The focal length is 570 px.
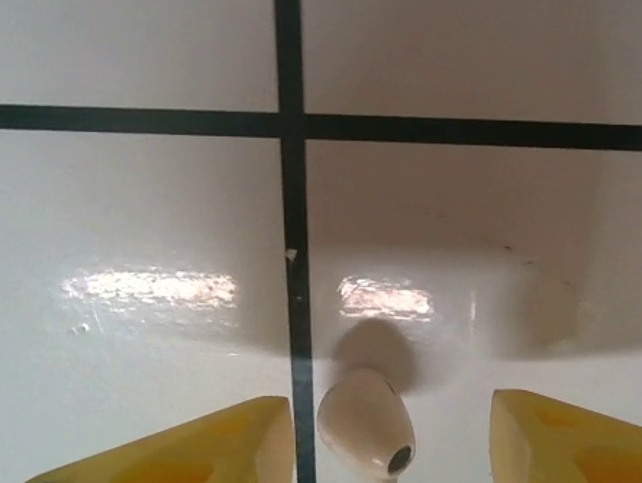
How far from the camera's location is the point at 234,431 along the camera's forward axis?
0.08 meters

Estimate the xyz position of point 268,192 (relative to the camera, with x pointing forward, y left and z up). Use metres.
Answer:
(0.092, 0.008, 0.008)

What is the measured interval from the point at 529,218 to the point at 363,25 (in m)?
0.04

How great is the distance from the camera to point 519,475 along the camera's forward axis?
0.07 metres

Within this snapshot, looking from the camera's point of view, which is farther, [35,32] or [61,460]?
[61,460]

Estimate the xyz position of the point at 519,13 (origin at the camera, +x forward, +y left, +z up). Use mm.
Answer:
(75, -27, 31)

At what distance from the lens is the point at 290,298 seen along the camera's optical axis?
0.10 meters

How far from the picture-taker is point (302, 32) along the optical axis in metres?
0.08

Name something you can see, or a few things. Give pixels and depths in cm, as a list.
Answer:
- whitish-beige earbud (365, 428): 9.8 cm

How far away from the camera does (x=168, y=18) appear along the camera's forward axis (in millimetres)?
82

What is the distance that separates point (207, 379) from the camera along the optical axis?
11.1 centimetres

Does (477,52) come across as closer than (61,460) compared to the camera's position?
Yes

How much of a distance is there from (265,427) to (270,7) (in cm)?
5.7

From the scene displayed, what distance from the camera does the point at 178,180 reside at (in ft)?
0.31

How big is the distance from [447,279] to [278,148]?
3.5cm

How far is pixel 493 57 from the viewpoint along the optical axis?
78 millimetres

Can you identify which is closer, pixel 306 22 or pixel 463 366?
pixel 306 22

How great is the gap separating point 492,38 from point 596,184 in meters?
0.03
